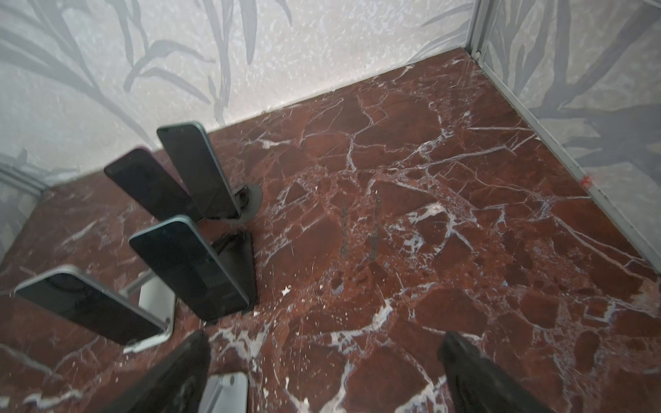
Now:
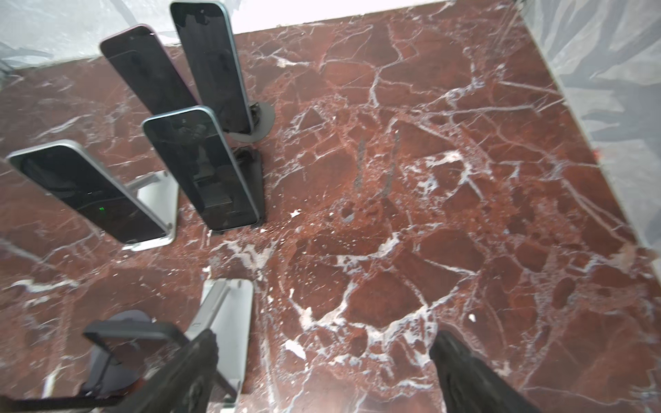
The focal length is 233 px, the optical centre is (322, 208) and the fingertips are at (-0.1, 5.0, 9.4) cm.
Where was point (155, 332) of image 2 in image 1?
out of view
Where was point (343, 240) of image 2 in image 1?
[335, 314]
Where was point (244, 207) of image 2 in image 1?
[234, 292]
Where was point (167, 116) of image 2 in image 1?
[149, 230]
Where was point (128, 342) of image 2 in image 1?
out of view
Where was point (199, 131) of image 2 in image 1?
[179, 237]
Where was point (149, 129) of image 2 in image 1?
[135, 244]
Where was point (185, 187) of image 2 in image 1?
[172, 286]
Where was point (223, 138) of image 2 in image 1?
[201, 239]
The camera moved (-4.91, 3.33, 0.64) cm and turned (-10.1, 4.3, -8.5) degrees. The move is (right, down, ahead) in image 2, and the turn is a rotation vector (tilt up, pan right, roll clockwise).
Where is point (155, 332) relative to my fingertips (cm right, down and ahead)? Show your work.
Same point in image 1: out of view, so can't triangulate
Depth by eye: about 18.3 cm
Right of the camera: about -13.1 cm
Down from the camera: about 9.1 cm
Offset = (right, down, depth) - fingertips = (-13.1, 9.1, 18.3) - (-0.1, 5.0, 9.4) = (-13.0, 4.1, 8.9) cm
Would closing now pinch that exact spot? no
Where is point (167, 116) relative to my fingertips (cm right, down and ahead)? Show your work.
Same point in image 1: (149, 230)
Lens distortion: small
With the camera's turn undone = (149, 230) rotated by (10.1, -4.3, 8.5) degrees = (120, 160)
Disparity in x = 120 - 167 = -47 px
Pixels from centre = 120 - 322 = -202 px
Depth = (focal length * move right - pixels from centre * move ahead) / disparity = (233 * (-4.91) - (-202) * 0.64) / (-47) = (-1144.03 - (-129.28)) / (-47) = -1014.75 / (-47) = 21.6 cm
Right of the camera: about -14.3 cm
Down from the camera: about -8.0 cm
Offset = (right, down, depth) - fingertips = (-14.3, -8.0, 21.6) - (-0.1, 5.0, 9.4) = (-14.2, -13.0, 12.2) cm
Would closing now pinch that exact spot? no
